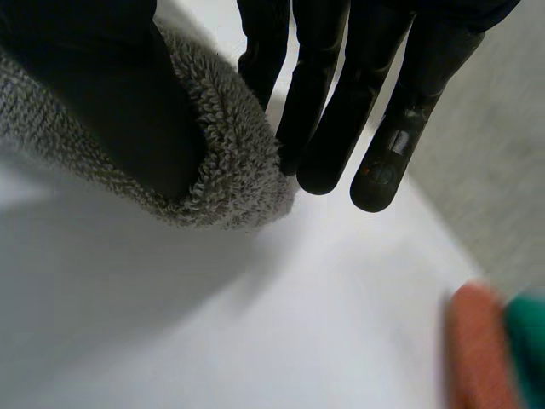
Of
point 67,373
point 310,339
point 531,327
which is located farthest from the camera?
point 531,327

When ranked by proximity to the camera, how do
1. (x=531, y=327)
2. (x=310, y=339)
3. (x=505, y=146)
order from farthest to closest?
(x=505, y=146) → (x=531, y=327) → (x=310, y=339)

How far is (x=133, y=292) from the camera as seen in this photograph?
0.138 metres

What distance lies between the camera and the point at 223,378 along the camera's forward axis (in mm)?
142

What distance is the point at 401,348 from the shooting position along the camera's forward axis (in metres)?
0.249

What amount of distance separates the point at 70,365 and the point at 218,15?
1.174 feet

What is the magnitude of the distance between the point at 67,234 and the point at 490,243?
62.7 centimetres

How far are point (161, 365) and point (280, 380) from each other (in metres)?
0.062

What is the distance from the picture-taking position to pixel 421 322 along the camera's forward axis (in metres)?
0.295

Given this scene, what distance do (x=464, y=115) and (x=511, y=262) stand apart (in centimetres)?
25.6

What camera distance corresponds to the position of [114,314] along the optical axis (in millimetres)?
129

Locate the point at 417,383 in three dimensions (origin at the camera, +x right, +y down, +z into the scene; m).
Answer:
(0.106, 0.130, 0.238)

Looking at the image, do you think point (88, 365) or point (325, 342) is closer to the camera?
point (88, 365)

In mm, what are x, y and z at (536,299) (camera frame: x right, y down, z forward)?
(226, 83, 282)

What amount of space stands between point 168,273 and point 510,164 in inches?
22.39

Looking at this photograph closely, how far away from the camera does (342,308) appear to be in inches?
8.87

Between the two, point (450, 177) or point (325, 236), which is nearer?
point (325, 236)

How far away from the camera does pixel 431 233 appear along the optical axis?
0.476 m

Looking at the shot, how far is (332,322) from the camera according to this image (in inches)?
8.31

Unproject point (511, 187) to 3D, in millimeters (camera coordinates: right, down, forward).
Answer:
(384, -22, 528)

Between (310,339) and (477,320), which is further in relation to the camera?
(477,320)

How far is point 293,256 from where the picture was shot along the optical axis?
22.0cm
